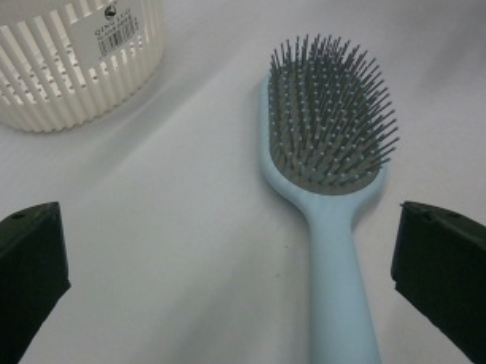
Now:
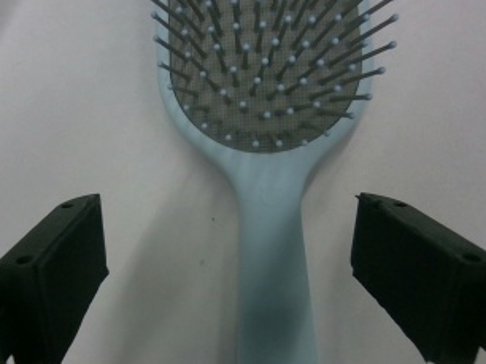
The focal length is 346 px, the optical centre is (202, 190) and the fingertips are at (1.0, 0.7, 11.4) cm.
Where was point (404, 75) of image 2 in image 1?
[406, 165]
